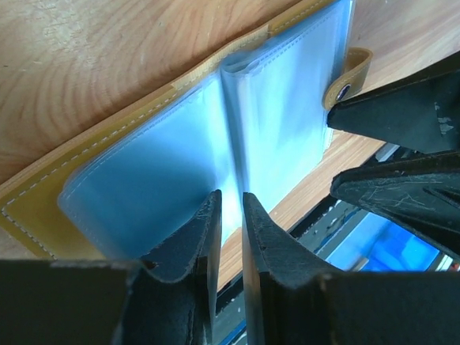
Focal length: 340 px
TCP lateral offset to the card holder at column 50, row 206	Left by 5 cm.
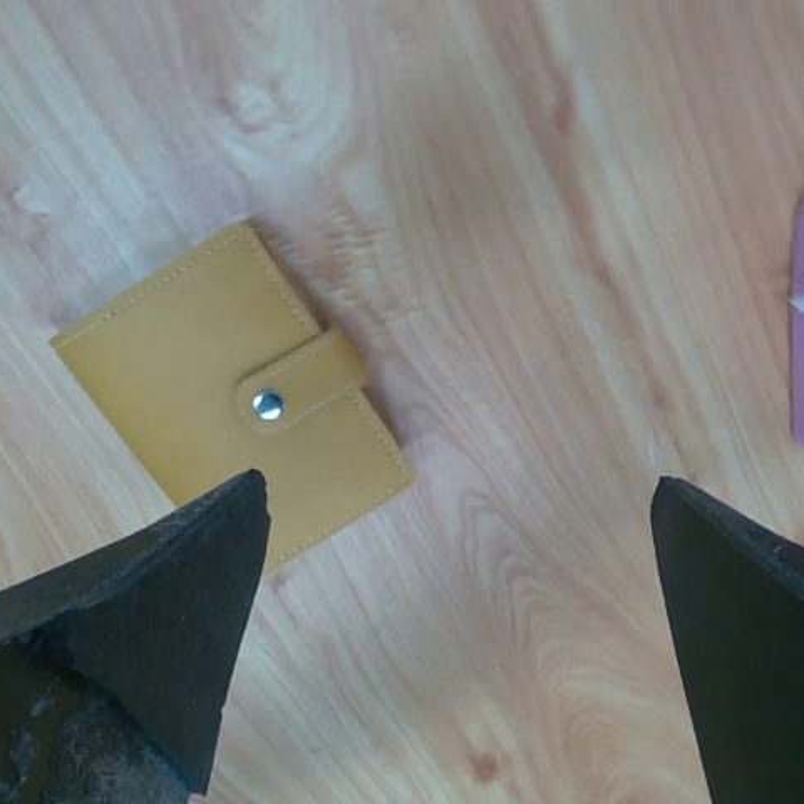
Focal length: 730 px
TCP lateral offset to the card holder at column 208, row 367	Left by 8 cm.
